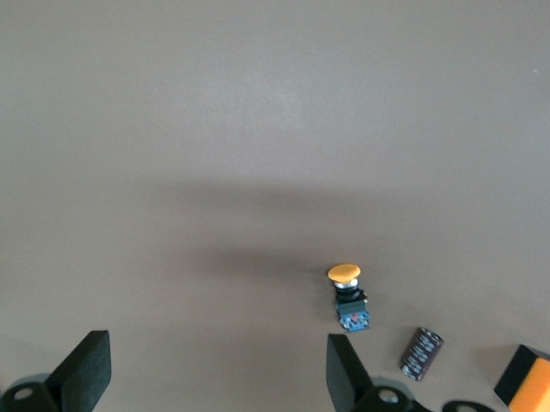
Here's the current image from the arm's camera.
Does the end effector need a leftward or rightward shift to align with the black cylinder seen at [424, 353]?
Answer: Right
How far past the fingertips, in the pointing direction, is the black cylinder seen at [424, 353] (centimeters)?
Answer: 28.0 centimeters
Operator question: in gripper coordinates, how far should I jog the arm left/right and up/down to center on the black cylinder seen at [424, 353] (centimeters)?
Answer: 23.7 centimeters right / 15.7 centimeters down
